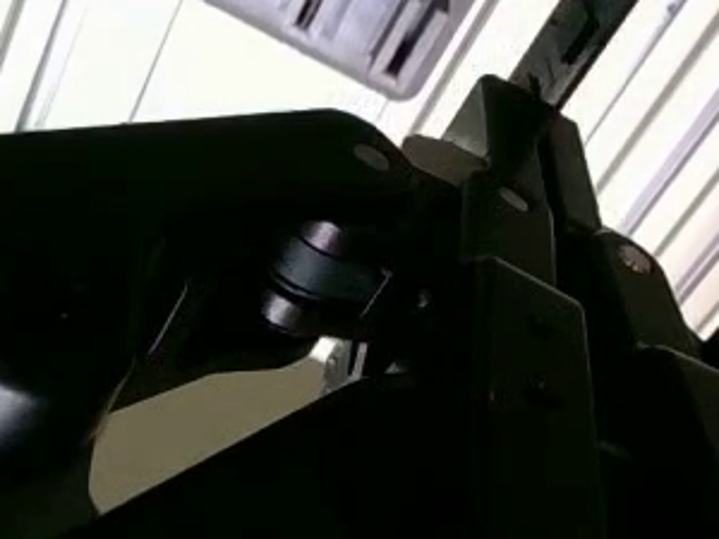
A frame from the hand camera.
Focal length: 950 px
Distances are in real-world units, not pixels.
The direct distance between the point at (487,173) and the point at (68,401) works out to 6.4 centimeters.
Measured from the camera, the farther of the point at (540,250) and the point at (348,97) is the point at (348,97).
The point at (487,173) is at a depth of 12.0 centimeters.
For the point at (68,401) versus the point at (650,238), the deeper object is the point at (650,238).
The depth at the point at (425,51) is 33.0 centimeters.
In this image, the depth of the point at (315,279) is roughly 10.5 centimeters.
